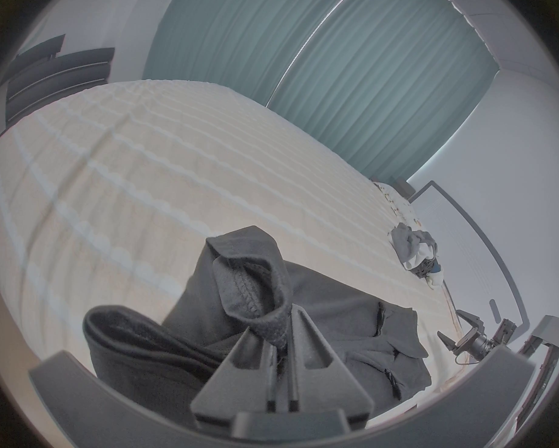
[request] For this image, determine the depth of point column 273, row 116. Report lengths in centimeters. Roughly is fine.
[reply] Looks like 90cm.
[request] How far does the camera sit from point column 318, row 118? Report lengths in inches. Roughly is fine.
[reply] The camera is 51in from point column 318, row 118.
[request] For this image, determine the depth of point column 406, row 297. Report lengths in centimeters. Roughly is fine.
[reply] 34cm, roughly.
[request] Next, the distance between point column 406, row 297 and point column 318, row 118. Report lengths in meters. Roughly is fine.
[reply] That's roughly 1.54m.
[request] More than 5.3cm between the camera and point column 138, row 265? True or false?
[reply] true
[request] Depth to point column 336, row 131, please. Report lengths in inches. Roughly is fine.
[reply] I'd say 53in.
